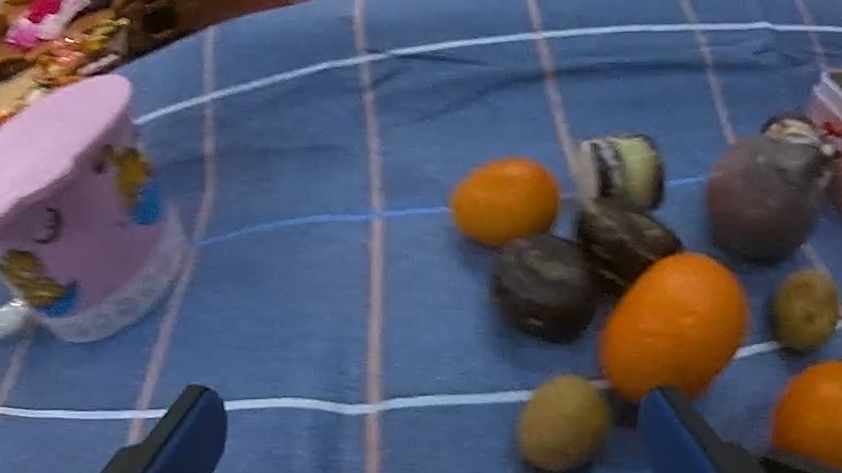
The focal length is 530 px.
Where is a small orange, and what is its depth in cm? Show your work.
Position in the image: (510, 197)
Edge pixels: (454, 216), (557, 185)
Span in pixels = sqrt((557 - 454)**2 + (216 - 185)**2) = 108 px
Physical span ~ 4.1 cm
Distance from the camera = focal length * physical span / span in pixels = 530 * 4.1 / 108 = 20.1 cm
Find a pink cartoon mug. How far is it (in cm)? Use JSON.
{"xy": [60, 201], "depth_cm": 15.2}
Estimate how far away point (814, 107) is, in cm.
20.9
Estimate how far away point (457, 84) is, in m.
0.252
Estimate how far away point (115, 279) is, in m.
0.184
